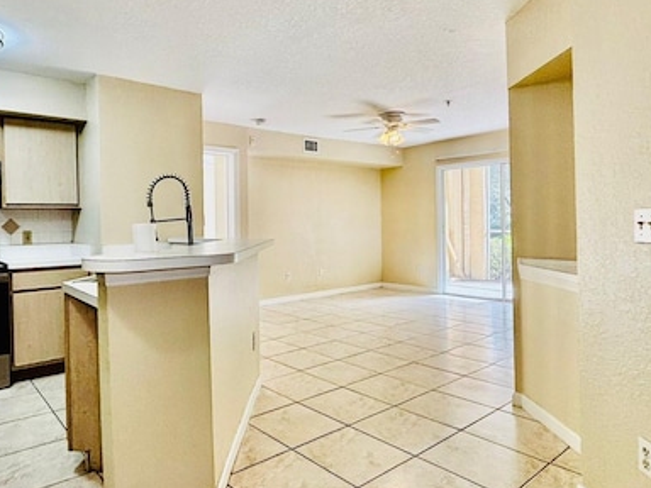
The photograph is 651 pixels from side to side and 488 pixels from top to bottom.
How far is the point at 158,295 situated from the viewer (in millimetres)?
1534

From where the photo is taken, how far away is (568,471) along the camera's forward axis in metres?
2.32

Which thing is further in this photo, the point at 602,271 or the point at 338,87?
the point at 338,87

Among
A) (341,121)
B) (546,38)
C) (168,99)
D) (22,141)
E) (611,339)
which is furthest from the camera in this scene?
(341,121)

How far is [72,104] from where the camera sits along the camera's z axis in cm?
341

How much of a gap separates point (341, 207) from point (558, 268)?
16.5 feet

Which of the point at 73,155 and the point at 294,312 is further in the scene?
the point at 294,312

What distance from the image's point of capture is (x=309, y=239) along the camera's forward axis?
6.99 metres

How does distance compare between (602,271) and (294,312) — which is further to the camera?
(294,312)

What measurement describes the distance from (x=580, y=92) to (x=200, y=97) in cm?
323

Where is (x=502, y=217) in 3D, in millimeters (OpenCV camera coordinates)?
(2470, -409, 6957)

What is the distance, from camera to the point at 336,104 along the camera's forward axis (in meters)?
4.84

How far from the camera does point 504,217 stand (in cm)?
691

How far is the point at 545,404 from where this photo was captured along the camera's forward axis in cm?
283

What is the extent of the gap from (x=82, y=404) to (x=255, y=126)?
4.52 m

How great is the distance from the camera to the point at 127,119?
3529 millimetres

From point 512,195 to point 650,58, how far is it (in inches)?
57.2

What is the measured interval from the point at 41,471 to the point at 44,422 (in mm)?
594

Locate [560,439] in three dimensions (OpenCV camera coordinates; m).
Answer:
(1.20, 1.03, 2.65)

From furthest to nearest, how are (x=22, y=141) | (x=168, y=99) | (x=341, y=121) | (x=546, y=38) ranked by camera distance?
1. (x=341, y=121)
2. (x=168, y=99)
3. (x=22, y=141)
4. (x=546, y=38)

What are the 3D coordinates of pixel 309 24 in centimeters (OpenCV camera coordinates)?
(-13, -143, 281)

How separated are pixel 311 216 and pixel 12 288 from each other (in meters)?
4.61

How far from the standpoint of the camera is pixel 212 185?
6.60 meters
